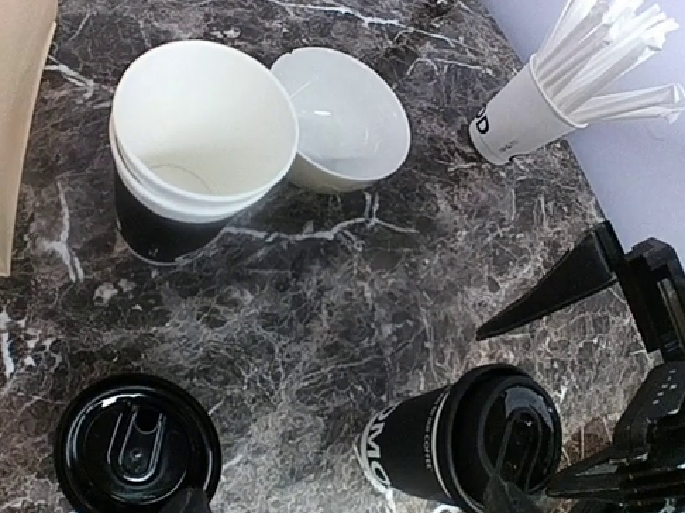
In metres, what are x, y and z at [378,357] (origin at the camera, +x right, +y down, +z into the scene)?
(0.027, 0.074, 0.351)

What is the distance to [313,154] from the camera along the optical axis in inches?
14.79

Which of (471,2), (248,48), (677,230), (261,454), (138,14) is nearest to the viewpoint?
(261,454)

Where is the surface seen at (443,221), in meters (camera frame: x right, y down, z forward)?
(0.092, -0.031, 0.433)

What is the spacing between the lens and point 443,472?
0.740ft

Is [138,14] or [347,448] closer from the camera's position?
[347,448]

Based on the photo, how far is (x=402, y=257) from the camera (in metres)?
0.395

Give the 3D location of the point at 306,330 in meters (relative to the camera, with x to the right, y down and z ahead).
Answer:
(-0.025, 0.051, 0.331)

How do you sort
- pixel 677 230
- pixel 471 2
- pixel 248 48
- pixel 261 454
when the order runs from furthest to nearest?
pixel 471 2
pixel 677 230
pixel 248 48
pixel 261 454

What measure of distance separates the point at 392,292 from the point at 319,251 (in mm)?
68

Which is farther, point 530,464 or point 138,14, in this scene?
point 138,14

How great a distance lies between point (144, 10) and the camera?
14.04 inches

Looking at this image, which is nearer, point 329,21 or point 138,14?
point 138,14

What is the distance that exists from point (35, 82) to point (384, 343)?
318 mm

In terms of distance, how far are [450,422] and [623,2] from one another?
0.416m

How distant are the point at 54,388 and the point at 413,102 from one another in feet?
1.348

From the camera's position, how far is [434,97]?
0.497 metres

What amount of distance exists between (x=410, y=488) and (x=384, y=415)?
5.9cm

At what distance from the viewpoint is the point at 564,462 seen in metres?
0.409

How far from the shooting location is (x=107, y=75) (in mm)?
321

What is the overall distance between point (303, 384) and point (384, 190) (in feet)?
0.596

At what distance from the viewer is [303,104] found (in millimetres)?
368

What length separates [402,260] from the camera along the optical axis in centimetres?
39.4
